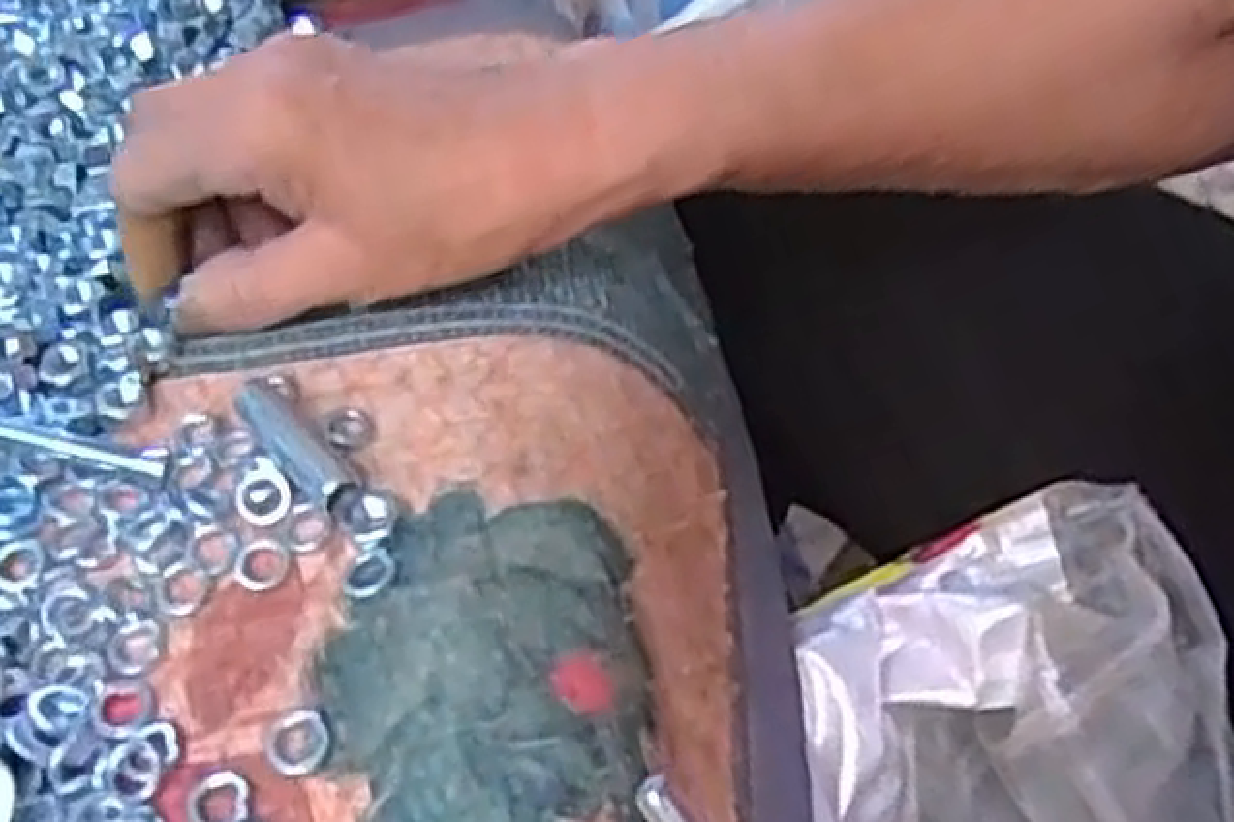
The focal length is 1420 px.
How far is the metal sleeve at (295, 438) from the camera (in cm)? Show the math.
Edges: (243, 385), (343, 500)
Real size ~ 3.8 cm
Size in pixels = sqrt((343 - 243)**2 + (500 - 385)**2) = 152 px
Distance from the camera = focal length * real size / size in pixels = 1420 * 3.8 / 152 = 35.5 cm
